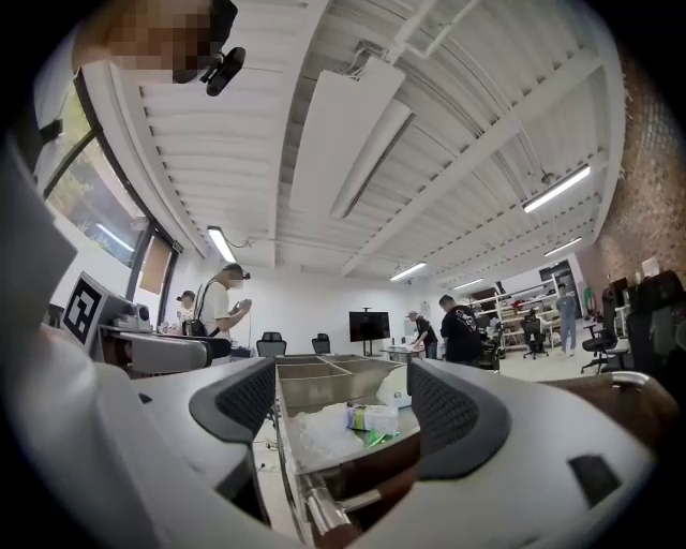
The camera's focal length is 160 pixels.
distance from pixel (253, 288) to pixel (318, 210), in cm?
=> roughly 291.2 cm
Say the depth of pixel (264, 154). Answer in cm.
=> roughly 140.3 cm
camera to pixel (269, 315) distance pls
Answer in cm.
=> roughly 373.3 cm
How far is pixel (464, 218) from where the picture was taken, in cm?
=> roughly 253.6 cm
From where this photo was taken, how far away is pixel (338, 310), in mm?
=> roughly 4490 mm
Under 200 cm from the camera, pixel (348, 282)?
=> no
